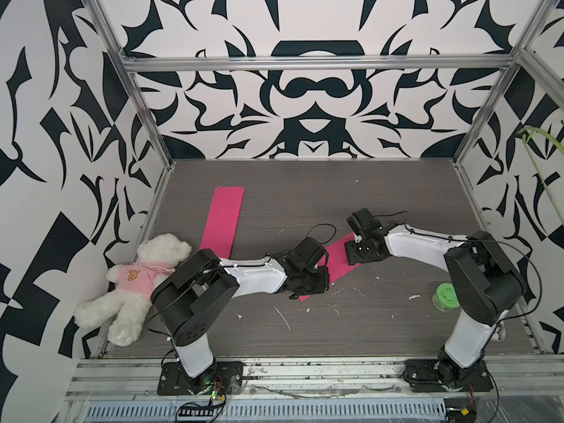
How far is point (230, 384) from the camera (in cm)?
74.0
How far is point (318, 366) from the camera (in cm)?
78.2
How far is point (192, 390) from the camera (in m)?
0.67
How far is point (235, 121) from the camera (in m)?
1.13
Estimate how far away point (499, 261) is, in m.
0.51
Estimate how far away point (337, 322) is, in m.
0.85
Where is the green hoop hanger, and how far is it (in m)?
(523, 132), 0.909 m
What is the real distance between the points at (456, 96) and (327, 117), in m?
0.45
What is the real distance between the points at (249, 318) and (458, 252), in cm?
58.5
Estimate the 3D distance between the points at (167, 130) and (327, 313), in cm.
85.9
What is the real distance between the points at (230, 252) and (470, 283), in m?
0.68
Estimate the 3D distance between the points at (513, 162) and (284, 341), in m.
0.88
